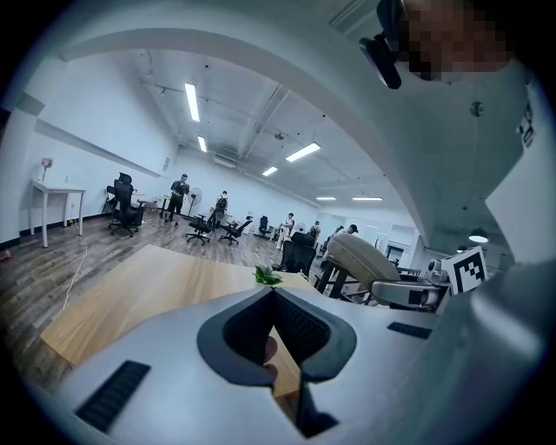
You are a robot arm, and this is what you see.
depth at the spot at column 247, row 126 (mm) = 3158
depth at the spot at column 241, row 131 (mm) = 3458
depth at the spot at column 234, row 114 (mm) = 2702
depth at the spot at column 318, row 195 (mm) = 6523
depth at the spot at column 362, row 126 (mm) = 847
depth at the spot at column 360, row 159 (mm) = 3307
